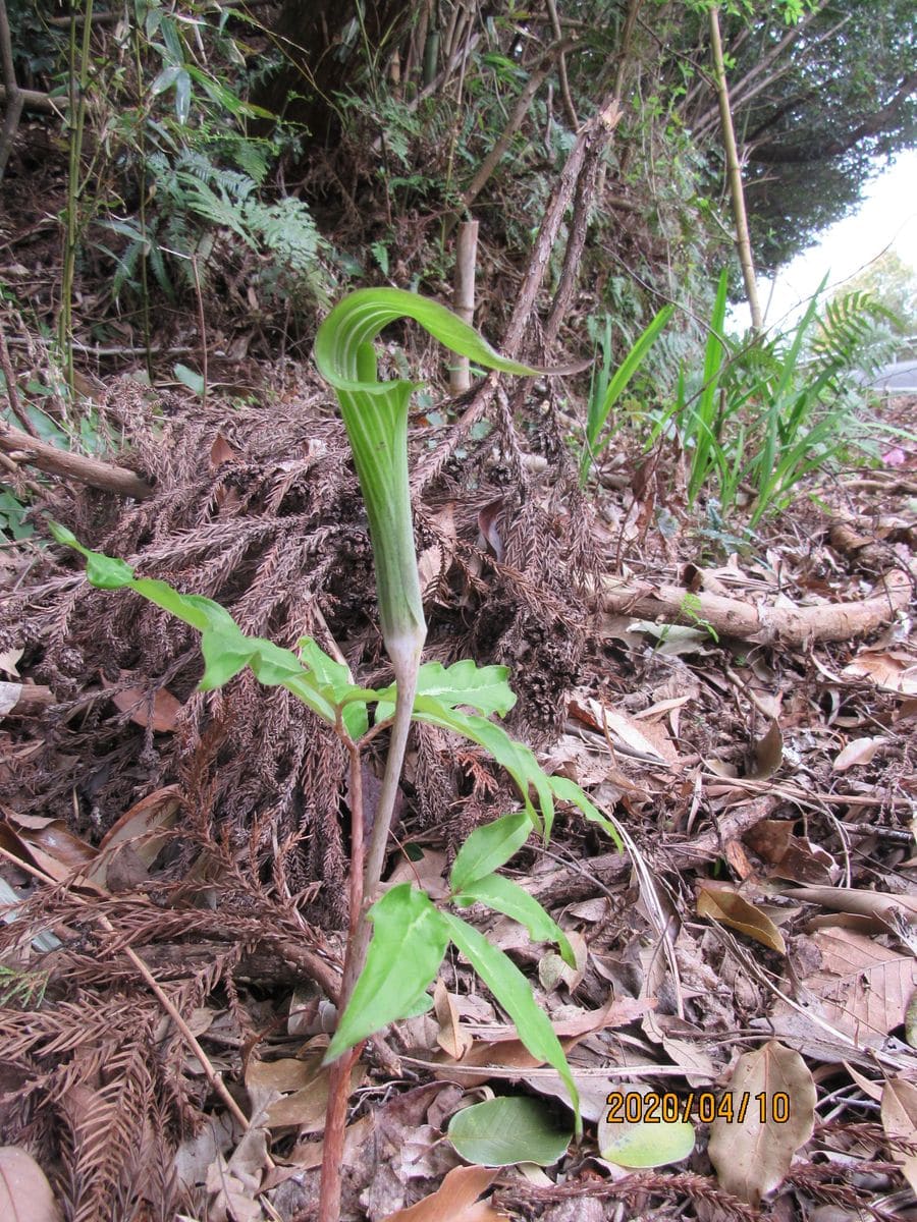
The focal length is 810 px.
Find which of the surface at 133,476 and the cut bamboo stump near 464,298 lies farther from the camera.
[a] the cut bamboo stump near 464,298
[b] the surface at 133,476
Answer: [a] the cut bamboo stump near 464,298
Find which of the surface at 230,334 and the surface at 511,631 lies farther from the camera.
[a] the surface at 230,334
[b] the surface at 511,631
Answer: [a] the surface at 230,334
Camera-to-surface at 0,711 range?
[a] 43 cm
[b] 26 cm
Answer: [a] 43 cm
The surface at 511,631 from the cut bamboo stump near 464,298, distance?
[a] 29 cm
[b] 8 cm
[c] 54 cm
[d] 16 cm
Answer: [c] 54 cm
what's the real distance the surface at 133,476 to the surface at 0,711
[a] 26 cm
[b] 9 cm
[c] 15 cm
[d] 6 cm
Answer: [c] 15 cm
